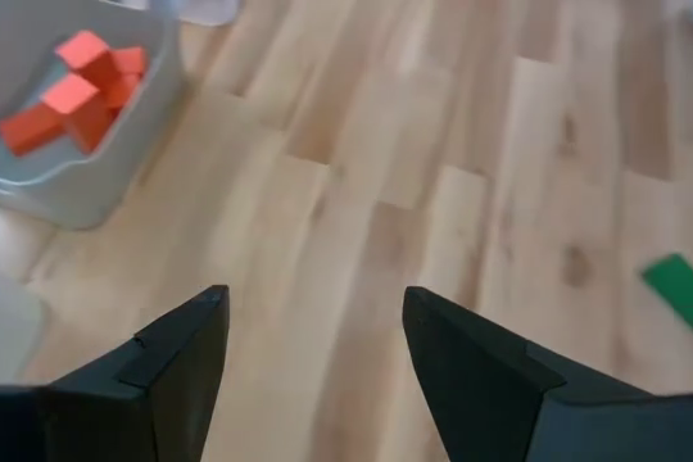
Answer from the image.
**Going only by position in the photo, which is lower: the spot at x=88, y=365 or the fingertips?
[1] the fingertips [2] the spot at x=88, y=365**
2

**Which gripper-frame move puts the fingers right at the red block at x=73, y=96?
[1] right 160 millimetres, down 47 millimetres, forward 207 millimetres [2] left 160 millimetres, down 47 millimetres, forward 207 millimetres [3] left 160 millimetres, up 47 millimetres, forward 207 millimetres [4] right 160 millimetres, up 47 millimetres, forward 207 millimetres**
3

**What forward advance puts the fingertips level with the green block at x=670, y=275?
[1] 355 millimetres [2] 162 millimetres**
2

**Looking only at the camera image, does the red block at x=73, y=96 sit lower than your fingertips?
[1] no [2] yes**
1

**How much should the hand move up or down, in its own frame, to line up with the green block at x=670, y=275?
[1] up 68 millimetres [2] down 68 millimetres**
2

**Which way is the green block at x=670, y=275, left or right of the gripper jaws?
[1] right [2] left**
1

